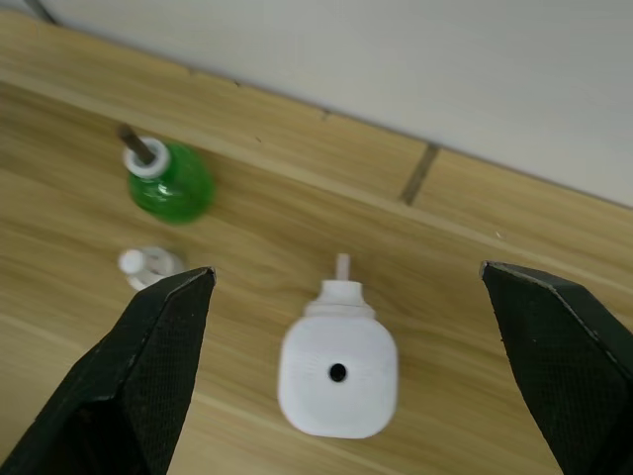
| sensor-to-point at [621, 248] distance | 24 cm |
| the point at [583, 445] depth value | 6 cm |
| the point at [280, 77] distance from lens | 26 cm |
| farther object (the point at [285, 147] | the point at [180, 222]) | the point at [285, 147] |
